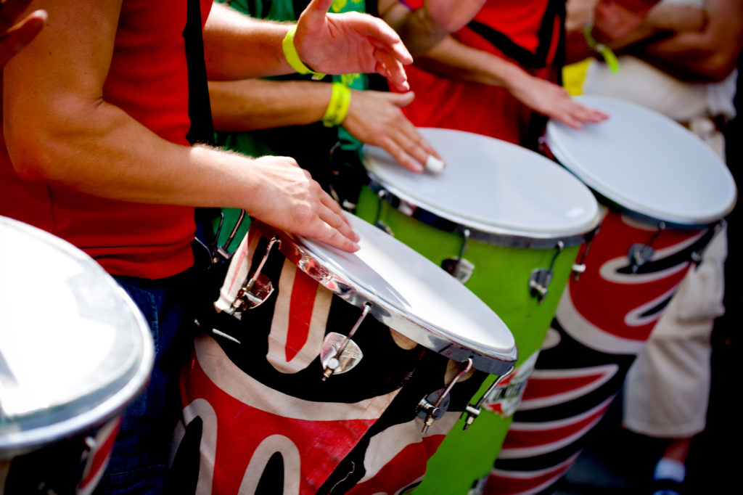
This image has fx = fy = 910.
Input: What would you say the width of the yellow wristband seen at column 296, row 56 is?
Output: Around 18 millimeters
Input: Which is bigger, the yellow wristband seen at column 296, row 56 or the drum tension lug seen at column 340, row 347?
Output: The drum tension lug
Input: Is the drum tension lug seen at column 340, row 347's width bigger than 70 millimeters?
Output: No
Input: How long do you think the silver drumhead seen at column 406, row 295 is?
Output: Around 330 millimeters
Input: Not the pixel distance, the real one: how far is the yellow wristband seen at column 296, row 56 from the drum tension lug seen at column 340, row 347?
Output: Around 432 millimeters
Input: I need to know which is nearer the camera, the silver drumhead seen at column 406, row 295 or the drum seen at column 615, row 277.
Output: The silver drumhead
